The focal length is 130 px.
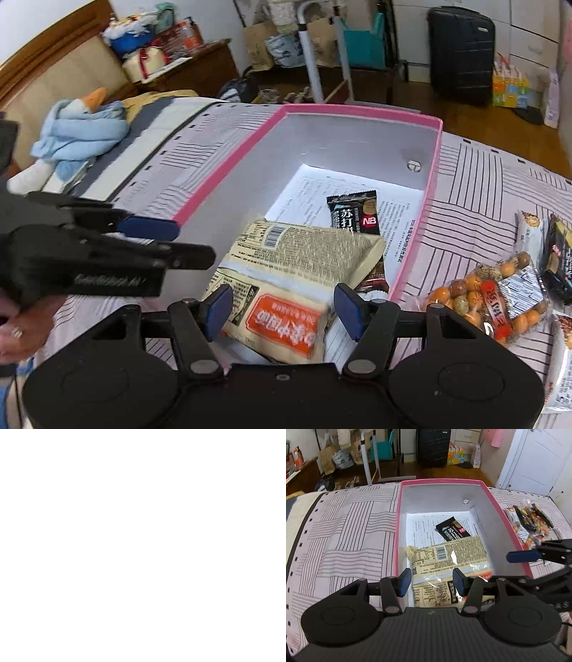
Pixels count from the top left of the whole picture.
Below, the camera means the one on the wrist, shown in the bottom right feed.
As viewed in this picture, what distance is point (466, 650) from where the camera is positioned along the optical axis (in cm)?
3.6

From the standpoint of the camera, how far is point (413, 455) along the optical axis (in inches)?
55.79

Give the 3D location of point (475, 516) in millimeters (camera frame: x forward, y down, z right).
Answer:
(372, -70, 129)

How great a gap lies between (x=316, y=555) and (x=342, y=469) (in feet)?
4.349

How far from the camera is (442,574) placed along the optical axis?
22.9 cm

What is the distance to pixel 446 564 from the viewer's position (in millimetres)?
238

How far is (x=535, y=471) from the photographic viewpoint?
3.449ft

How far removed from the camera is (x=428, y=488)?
0.311 meters

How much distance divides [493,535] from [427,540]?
0.519 feet

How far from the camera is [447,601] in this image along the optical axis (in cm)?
20.2

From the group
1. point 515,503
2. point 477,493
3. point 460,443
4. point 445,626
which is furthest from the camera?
point 460,443

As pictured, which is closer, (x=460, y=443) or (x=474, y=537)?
(x=474, y=537)

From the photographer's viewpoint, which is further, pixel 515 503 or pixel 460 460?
pixel 460 460

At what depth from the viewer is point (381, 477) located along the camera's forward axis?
3.839 feet

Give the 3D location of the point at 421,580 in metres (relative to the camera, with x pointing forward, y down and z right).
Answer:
(0.229, 0.072, -0.016)

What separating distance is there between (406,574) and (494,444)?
5.040 ft

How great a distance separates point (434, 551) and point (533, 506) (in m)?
0.452

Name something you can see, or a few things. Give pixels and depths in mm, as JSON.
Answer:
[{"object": "small black biscuit pack", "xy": [453, 531], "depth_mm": 329}, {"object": "printed sheet", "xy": [421, 525], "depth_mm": 348}, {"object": "pink box", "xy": [497, 504], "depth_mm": 259}, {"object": "large beige packet", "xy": [447, 557], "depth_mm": 245}, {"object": "striped bedcover", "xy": [345, 536], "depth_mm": 308}]
